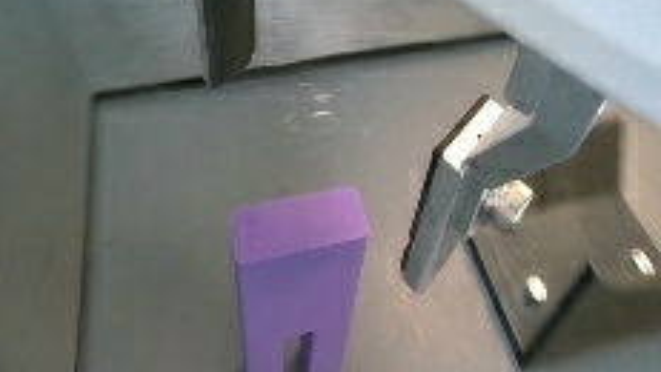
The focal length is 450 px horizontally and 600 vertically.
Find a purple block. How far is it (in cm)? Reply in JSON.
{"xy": [299, 261], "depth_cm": 17.4}
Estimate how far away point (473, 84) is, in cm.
37.6
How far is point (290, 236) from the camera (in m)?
0.173
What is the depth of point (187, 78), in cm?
36.2
